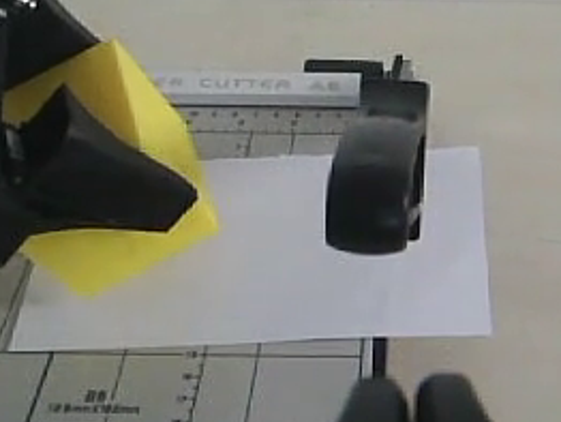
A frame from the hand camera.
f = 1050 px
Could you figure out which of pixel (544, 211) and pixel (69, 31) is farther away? Pixel (544, 211).
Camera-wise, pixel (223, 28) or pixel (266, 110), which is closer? Pixel (266, 110).
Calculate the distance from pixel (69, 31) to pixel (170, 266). 106 millimeters.
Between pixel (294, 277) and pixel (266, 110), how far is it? 114 millimeters.
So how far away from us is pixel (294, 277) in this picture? 441 millimeters.
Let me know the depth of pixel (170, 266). 451 millimeters.
